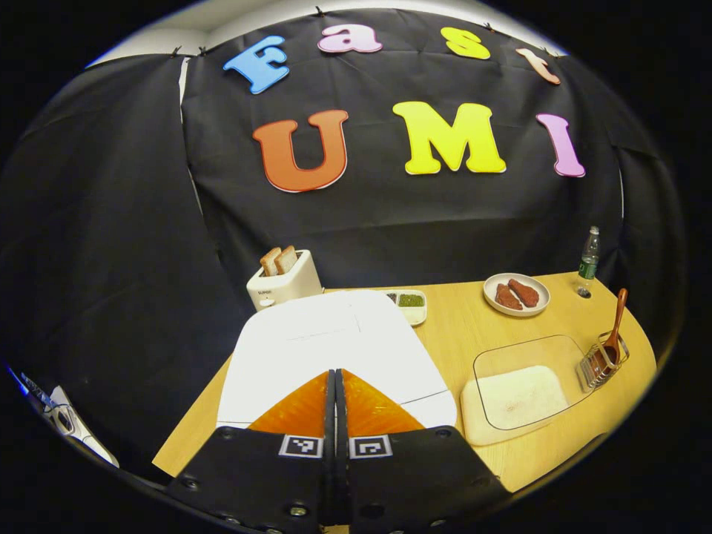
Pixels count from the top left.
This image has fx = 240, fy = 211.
Q1. How far is point (168, 255) from point (331, 216)? Report lengths in millimetres. Roughly is fine. Reply in plain English.
A1. Roughly 533 millimetres.

Q2. What distance separates point (530, 318) from point (442, 212)? Report lengths in millimetres. Roughly is fine. Reply in plain English.
A2. About 426 millimetres apart.

Q3. What's the range from the camera to point (483, 179)? Report lengths in millimetres. Roughly is fine. Reply in plain English.
A3. I'd estimate 612 millimetres.

Q4. how far is it point (483, 179) to point (320, 444)
Report lengths in millimetres. Roughly is fine. Reply in plain English.
A4. Approximately 784 millimetres.

